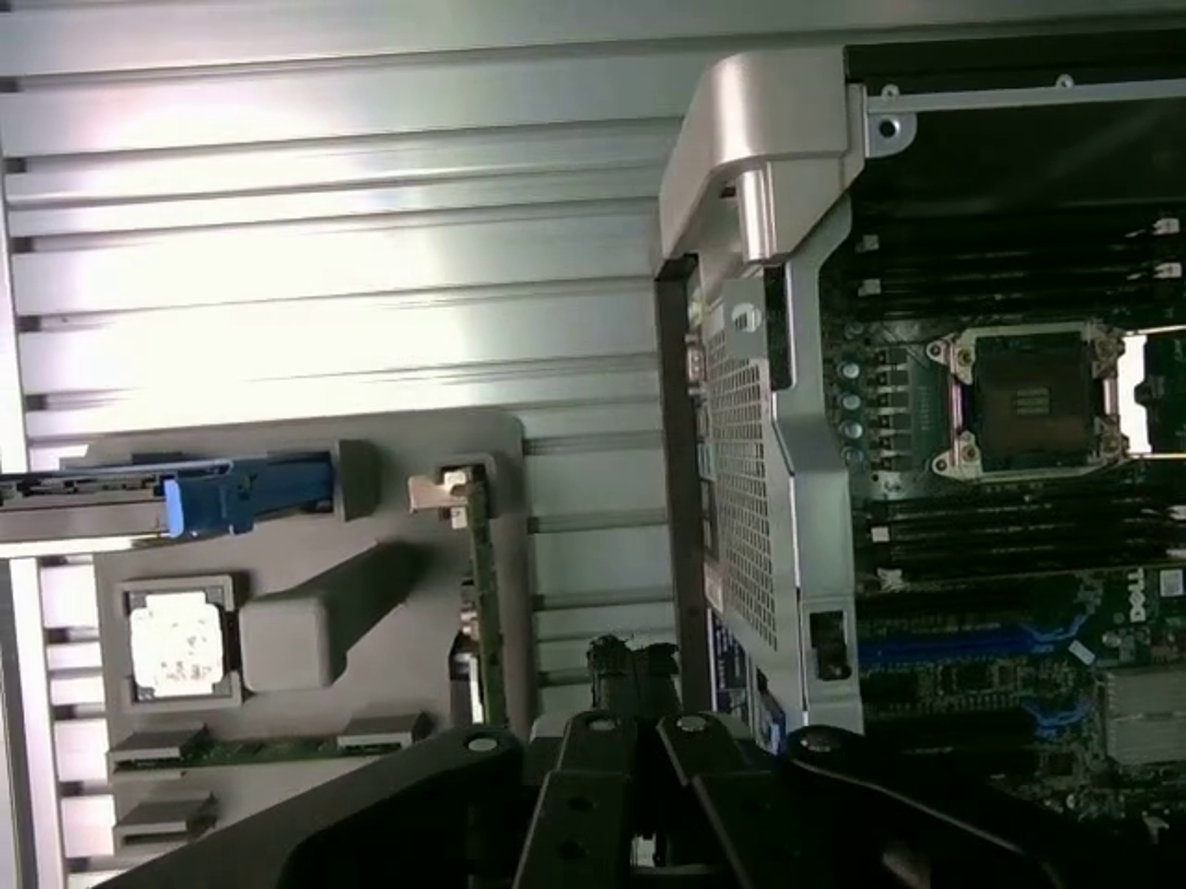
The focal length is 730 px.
Side to side, the width of the CPU socket at (1031, 393) is about 82 mm.
